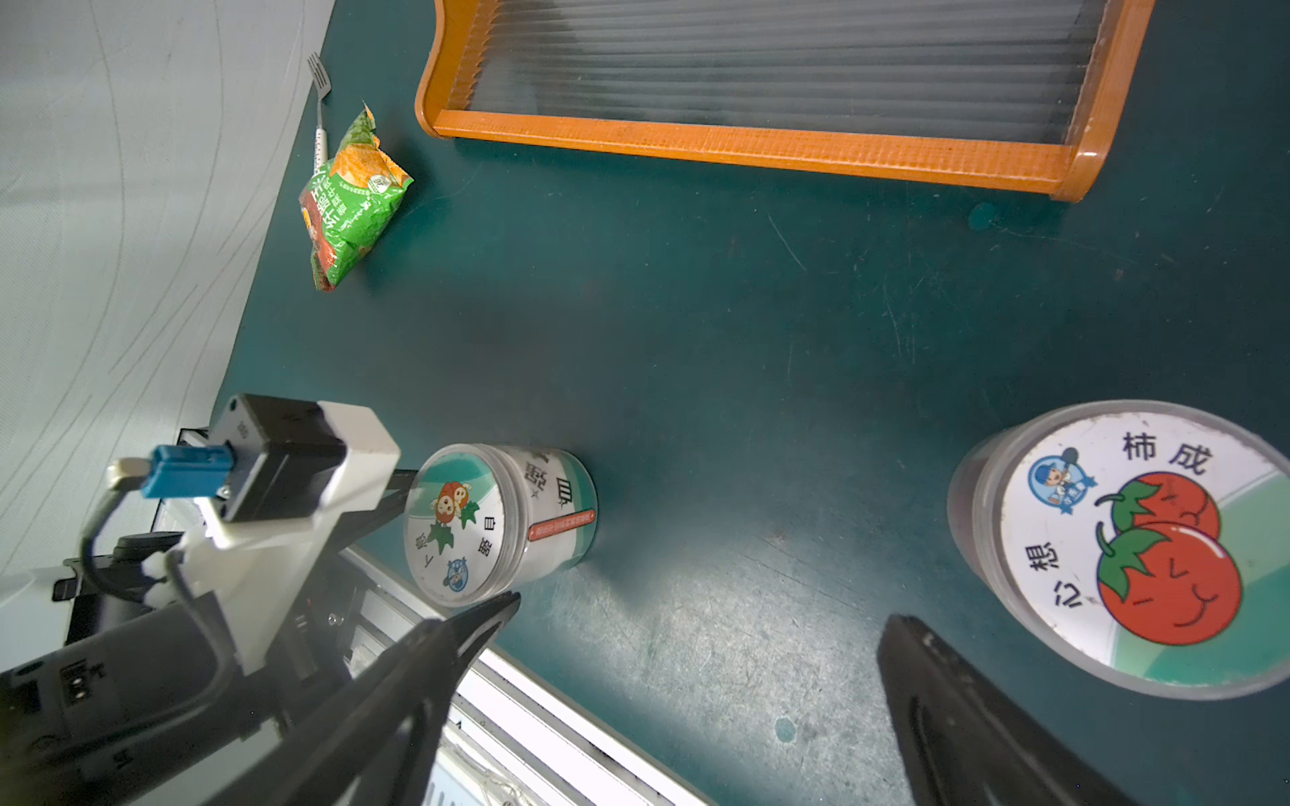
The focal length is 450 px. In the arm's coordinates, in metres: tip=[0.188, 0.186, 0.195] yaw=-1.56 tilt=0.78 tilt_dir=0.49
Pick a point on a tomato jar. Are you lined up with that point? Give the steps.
Tomato jar: pixel (1122, 527)
Where the gripper would land if lowered vertically: (797, 553)
Error right in the picture ≈ 0.114 m
Error up in the picture ≈ 0.022 m
Picture right, in the arm's axes = (cos(yaw), sin(yaw)) = (cos(-1.56), sin(-1.56)) = (0.011, -1.000)
Picture up, in the arm's axes = (-sin(yaw), cos(yaw)) = (1.000, 0.011)
Move = error right * picture right + error up * picture up = 0.114 * (0.011, -1.000) + 0.022 * (1.000, 0.011) = (0.023, -0.114) m
New position = tip + move = (0.188, 0.186) + (0.023, -0.114) = (0.211, 0.072) m
Distance to move = sqrt(0.023^2 + (-0.114)^2) = 0.116 m
Lined up (within 0.02 m)? 0.116 >= 0.02, so no
